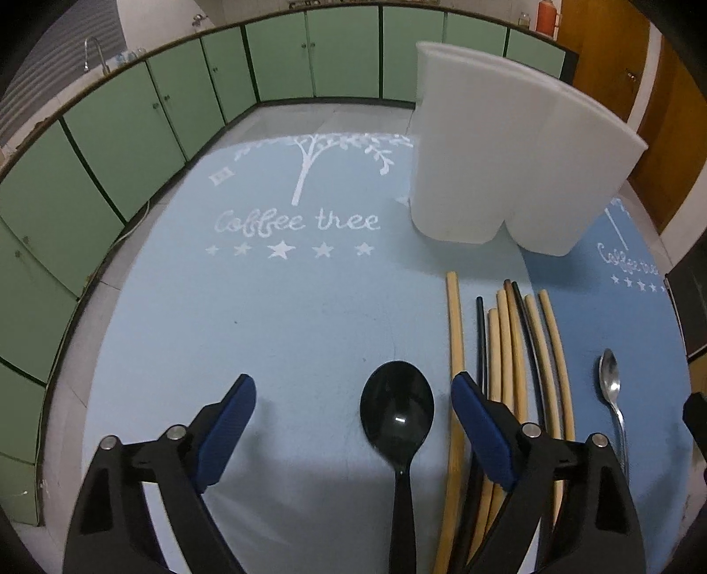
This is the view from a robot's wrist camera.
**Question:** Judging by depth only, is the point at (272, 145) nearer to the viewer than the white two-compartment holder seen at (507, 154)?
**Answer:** No

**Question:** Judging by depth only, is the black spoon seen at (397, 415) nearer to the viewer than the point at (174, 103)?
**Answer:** Yes

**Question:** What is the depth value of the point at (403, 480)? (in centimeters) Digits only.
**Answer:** 9.6

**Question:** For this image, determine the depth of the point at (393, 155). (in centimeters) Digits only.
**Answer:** 22.8

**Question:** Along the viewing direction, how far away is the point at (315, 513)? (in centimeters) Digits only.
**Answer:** 9.7

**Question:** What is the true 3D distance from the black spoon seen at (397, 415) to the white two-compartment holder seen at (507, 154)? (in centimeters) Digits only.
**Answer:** 13.5

